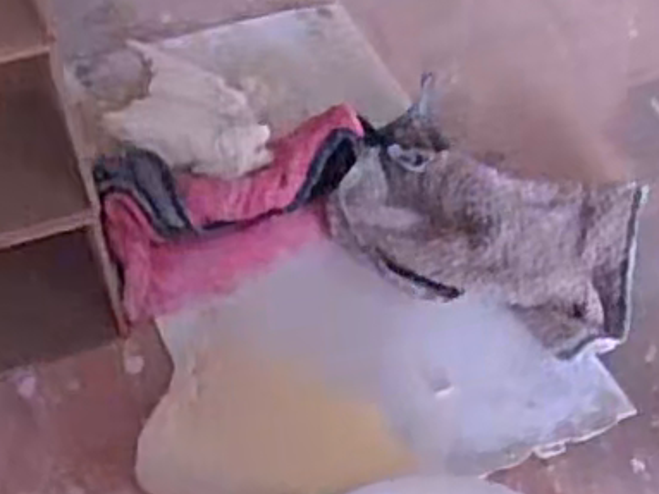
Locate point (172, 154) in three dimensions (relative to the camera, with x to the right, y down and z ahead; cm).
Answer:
(-9.6, -5.7, 67.3)

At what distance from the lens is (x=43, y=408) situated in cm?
61.2

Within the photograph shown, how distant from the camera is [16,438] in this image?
0.601 metres

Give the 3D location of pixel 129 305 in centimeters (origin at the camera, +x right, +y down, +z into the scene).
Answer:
(-11.8, 3.6, 63.8)

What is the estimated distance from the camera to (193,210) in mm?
662

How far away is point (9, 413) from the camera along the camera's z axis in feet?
2.003

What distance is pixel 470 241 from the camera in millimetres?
648

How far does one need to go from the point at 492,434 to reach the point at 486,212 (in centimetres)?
14.5

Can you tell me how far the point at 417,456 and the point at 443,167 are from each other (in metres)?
0.192

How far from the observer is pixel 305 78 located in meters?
0.783

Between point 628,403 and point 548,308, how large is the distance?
7.5 centimetres

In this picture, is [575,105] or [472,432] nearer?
[472,432]

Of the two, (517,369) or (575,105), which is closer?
(517,369)

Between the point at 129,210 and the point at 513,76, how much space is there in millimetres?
322

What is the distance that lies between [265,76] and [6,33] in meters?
0.317

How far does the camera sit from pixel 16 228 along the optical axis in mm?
554

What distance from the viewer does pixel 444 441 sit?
1.947 ft

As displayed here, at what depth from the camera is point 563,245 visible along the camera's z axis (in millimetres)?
678

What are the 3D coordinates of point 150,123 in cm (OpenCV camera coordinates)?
(-11.0, -7.6, 67.2)

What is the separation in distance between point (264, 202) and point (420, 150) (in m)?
0.109
